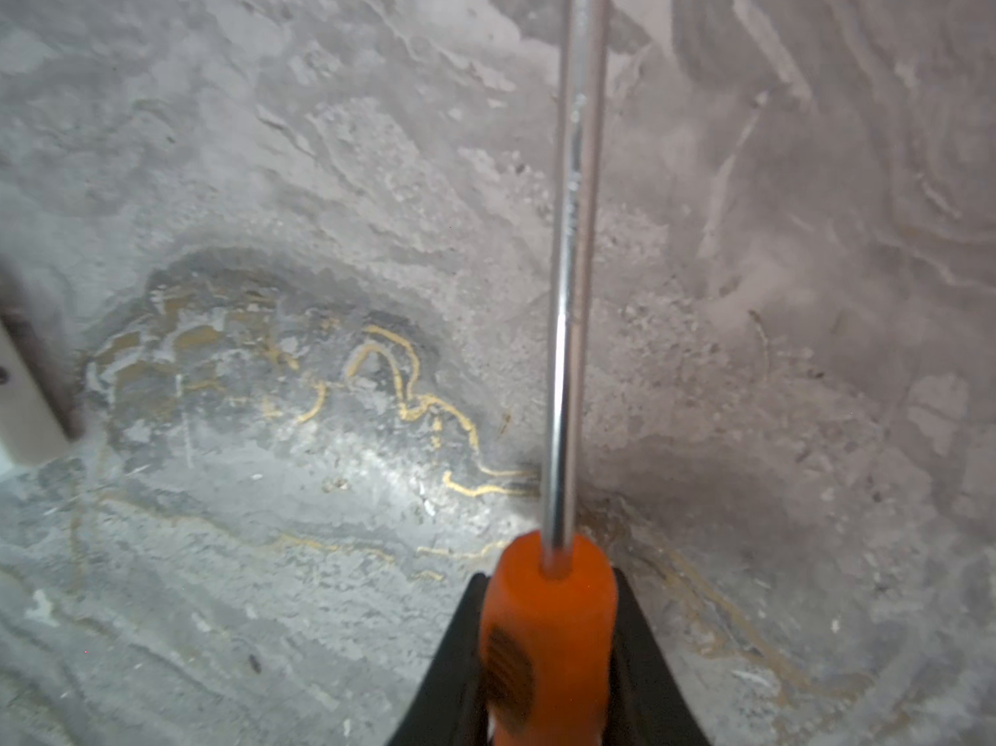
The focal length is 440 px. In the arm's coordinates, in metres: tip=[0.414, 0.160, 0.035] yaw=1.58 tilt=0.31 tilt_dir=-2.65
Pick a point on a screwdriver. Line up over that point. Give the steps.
Screwdriver: at (565, 670)
Spot straight below the gripper: (534, 596)
Gap right in the picture: about 0.009 m
Gap up in the picture: about 0.010 m (measured in the arm's xy plane; from this camera angle, the point appears below the landing spot)
Picture right, in the arm's axes = (cos(yaw), sin(yaw)) = (cos(1.58), sin(1.58)) = (-0.009, 1.000)
Picture up, in the arm's axes = (-sin(yaw), cos(yaw)) = (-1.000, -0.009)
Move = gap right * picture right + gap up * picture up = 0.009 * (-0.009, 1.000) + 0.010 * (-1.000, -0.009) = (-0.010, 0.009) m
Target = tip + move = (0.414, 0.160) + (-0.010, 0.009) = (0.404, 0.169) m
Length of the move = sqrt((-0.010)^2 + 0.009^2) = 0.013 m
Lined up already (within 0.02 m)? 0.013 < 0.02, so yes
